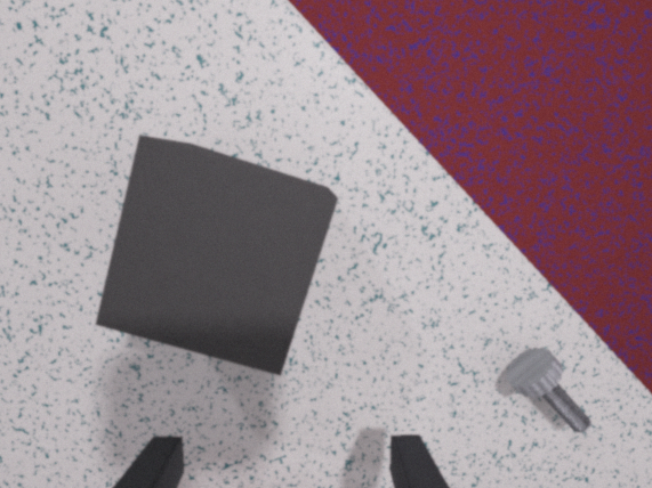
The nearer to the camera, of the block near (214,253) and the bolt near (542,377), is the block.
The distance between the lens and the spot at (87,375) is 170mm.
The depth of the spot at (54,456) is 175mm.
Of the spot at (259,97) and the spot at (608,283), the shallower in depth is the spot at (259,97).
The distance of the block near (214,253) from the bolt near (542,377) is about 123mm.
The distance of the spot at (608,283) from the spot at (85,81) is about 1010mm.
